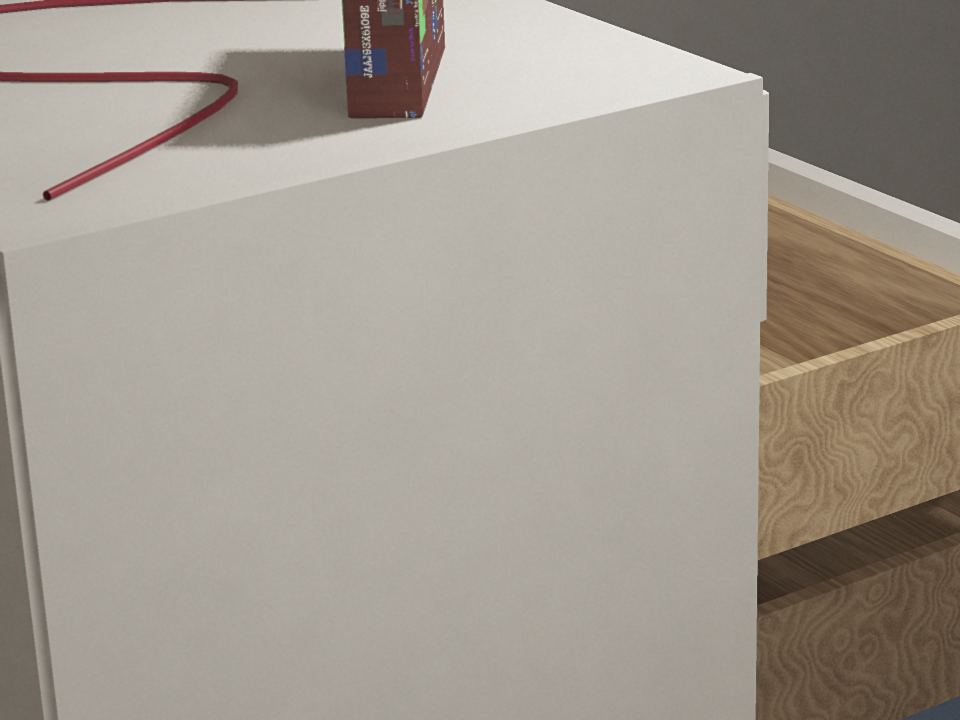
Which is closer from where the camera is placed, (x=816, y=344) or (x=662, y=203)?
(x=662, y=203)

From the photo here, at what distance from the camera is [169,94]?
0.881 metres

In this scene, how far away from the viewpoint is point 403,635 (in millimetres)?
866

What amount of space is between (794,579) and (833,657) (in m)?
0.147

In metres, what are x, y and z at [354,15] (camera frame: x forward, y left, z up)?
(0.832, 0.042, 0.116)

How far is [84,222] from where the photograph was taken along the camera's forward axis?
759mm

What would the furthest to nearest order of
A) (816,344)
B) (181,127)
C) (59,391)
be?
(816,344) > (181,127) > (59,391)

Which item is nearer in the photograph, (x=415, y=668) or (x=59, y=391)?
(x=59, y=391)

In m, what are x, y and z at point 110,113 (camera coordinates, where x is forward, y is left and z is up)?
(0.862, 0.129, 0.086)

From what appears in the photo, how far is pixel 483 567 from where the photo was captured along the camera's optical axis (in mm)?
876

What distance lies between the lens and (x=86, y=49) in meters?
0.939

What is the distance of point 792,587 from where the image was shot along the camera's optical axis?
1149mm

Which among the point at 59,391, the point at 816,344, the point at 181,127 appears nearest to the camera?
the point at 59,391

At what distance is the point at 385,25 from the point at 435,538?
0.178m

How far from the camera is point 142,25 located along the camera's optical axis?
96.8cm

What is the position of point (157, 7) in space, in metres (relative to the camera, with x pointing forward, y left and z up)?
(0.992, 0.130, 0.142)

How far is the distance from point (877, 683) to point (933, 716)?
16.77 inches

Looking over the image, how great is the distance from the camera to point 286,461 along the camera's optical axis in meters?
0.815

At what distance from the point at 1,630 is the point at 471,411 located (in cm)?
17.5

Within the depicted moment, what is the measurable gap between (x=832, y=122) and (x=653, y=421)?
3.532 ft

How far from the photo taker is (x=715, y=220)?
883 millimetres

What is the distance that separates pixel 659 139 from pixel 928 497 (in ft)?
0.775
